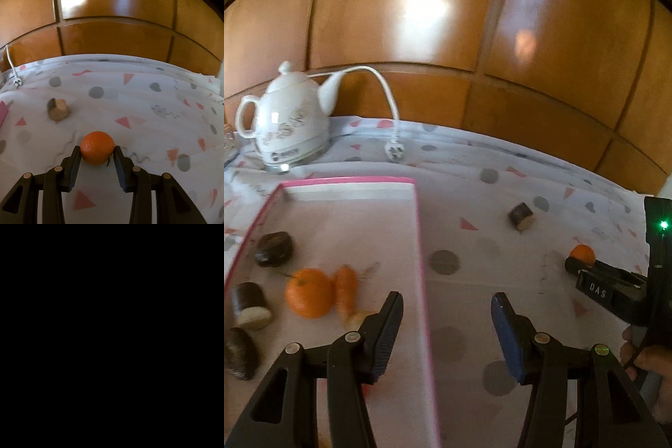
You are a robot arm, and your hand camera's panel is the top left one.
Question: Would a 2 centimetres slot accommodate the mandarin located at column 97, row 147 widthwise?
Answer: no

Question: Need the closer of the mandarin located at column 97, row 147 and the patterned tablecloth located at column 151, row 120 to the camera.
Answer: mandarin

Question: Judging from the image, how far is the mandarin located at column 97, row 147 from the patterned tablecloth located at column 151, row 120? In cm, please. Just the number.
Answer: 11.3

